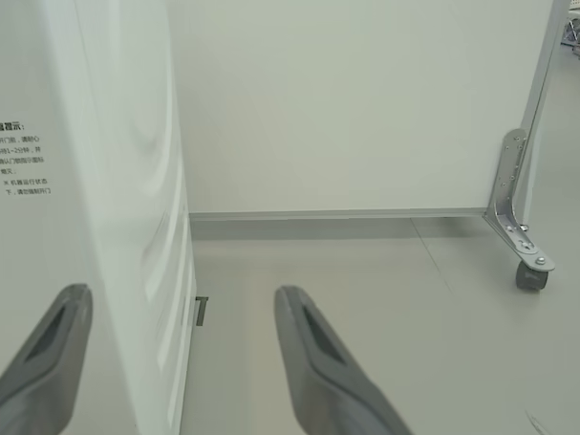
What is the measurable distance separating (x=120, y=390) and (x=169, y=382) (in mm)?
183

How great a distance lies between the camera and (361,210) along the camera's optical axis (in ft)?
3.32

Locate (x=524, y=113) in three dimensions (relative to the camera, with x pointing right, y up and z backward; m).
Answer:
(0.387, 0.173, -0.962)

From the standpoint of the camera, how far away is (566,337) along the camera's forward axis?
814 millimetres

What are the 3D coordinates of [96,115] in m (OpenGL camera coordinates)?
(-0.127, 0.070, -0.302)

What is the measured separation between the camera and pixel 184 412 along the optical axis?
62.8cm

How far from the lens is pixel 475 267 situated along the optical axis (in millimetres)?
987

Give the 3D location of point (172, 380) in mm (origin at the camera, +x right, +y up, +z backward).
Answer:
(-139, -196, -537)

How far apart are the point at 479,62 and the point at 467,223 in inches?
14.03

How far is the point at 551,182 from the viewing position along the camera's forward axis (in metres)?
1.34

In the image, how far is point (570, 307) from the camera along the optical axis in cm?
88.4

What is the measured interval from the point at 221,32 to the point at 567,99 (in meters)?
1.56

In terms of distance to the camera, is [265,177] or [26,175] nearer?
[26,175]

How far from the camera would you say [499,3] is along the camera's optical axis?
873mm

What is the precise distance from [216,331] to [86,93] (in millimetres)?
577

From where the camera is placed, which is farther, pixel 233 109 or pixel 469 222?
pixel 469 222

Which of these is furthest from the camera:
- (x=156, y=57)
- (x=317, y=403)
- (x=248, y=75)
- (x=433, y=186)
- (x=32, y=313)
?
(x=433, y=186)

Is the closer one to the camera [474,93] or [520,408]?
[520,408]

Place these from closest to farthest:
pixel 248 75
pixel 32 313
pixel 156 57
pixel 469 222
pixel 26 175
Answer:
pixel 26 175
pixel 32 313
pixel 156 57
pixel 248 75
pixel 469 222

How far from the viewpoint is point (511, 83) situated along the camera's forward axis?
935mm

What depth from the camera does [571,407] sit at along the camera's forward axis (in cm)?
68.9

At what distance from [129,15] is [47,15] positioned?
0.19 meters

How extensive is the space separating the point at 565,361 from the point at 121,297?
27.21 inches
